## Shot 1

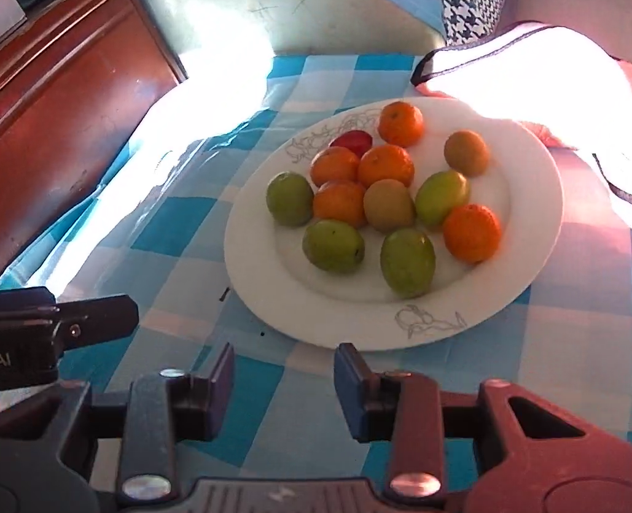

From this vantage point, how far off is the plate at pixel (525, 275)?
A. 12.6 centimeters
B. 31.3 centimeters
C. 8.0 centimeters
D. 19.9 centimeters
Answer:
D
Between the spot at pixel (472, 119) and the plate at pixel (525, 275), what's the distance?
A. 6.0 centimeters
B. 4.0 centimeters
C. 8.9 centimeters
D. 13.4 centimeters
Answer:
D
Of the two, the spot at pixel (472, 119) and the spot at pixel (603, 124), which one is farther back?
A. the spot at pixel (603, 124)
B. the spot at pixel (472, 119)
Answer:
B
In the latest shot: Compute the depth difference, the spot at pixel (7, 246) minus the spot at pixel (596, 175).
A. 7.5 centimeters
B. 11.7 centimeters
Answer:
B
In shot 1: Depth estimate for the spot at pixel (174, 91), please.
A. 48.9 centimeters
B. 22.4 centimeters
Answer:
A
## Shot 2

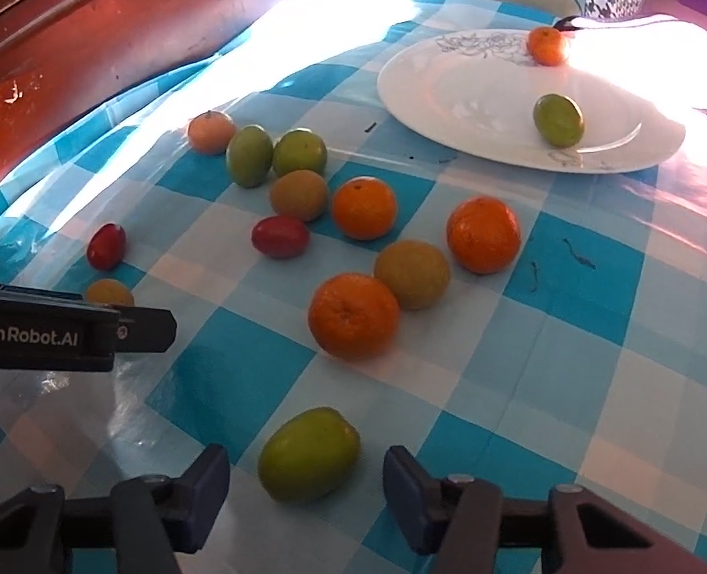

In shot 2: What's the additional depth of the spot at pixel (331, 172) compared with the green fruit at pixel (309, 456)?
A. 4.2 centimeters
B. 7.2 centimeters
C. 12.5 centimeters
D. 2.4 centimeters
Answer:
C
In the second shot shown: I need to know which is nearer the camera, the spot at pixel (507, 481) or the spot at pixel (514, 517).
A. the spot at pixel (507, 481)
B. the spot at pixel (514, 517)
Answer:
B
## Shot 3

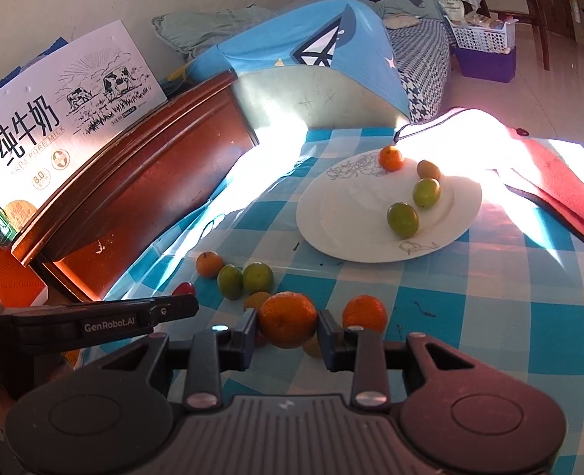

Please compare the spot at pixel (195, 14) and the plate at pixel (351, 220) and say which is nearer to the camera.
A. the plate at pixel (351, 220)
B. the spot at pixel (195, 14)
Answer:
A
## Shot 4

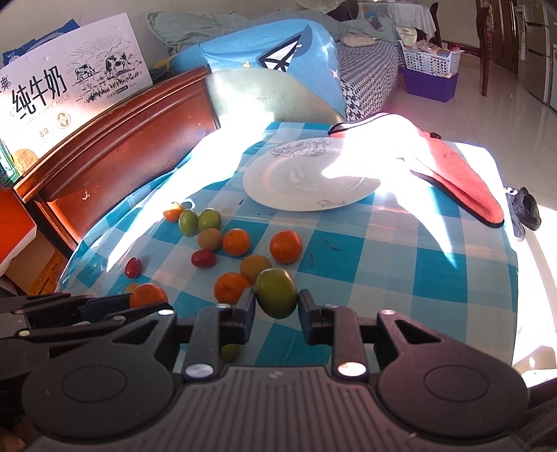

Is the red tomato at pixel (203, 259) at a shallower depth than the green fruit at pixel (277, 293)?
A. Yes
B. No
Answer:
B
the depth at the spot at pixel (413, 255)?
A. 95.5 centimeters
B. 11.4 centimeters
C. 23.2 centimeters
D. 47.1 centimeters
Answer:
C
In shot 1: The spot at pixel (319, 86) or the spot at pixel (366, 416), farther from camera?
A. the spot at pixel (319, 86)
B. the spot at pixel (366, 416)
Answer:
A
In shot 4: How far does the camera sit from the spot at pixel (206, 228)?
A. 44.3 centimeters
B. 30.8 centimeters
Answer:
B
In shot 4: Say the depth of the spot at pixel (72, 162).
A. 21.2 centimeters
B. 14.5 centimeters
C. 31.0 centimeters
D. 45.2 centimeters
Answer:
C
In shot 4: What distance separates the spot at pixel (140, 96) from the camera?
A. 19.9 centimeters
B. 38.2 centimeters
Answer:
B
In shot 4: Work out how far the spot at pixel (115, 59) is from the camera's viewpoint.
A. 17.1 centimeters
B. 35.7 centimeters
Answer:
B
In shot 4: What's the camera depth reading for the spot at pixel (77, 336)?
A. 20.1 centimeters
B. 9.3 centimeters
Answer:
B
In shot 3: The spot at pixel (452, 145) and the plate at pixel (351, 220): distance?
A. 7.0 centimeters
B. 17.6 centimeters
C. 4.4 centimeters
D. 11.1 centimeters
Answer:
B
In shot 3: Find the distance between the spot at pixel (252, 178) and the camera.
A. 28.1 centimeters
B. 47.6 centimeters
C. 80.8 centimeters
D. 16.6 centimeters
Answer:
B
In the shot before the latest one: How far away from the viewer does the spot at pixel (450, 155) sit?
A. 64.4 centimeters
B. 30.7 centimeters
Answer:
B
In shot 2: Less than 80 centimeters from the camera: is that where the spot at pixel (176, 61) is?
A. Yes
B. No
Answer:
A
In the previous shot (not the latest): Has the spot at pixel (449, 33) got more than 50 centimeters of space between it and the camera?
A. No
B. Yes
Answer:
B
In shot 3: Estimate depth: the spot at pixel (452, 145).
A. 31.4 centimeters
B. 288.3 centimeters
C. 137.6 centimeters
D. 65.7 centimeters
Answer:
A
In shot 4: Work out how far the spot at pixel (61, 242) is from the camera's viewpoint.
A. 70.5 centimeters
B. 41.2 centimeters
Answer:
B
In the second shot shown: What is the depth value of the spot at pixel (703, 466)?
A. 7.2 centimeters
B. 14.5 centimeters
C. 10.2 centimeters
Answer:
B
